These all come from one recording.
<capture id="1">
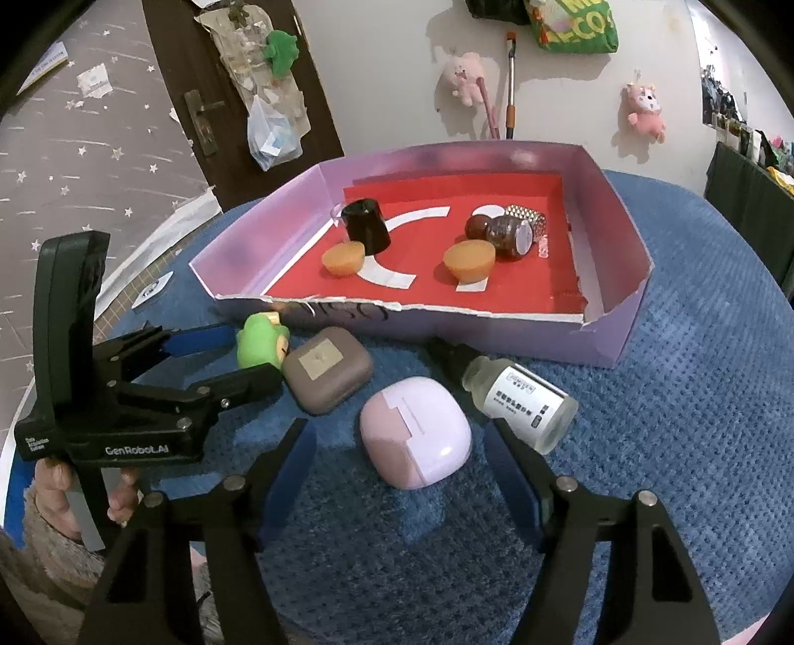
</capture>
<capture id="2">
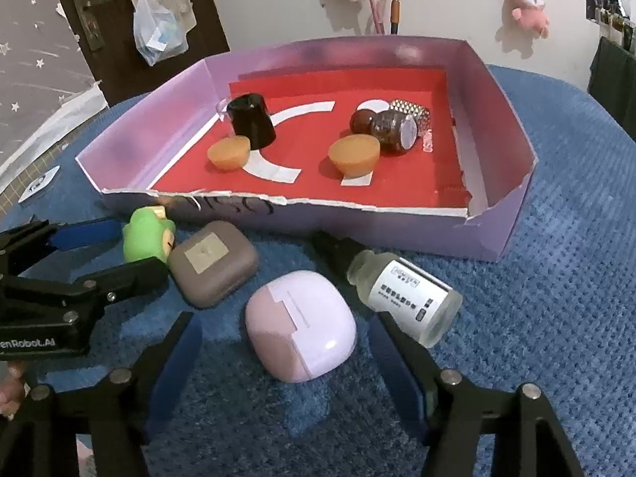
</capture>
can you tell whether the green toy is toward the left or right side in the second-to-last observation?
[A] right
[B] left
B
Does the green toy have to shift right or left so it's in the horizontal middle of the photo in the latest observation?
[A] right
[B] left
A
